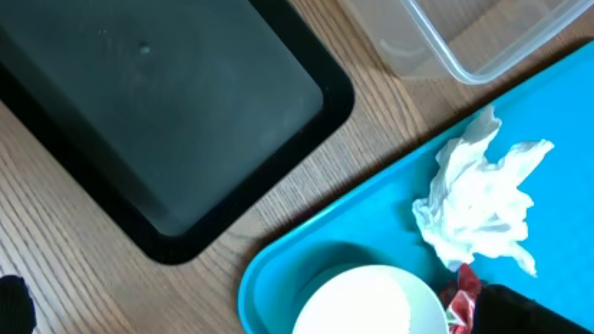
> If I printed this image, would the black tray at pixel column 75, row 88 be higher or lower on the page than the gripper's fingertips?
higher
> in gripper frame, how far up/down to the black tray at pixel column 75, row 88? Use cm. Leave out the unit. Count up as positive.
-4.4
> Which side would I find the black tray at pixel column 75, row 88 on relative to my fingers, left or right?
left
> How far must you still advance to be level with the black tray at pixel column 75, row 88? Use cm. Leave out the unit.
24.8
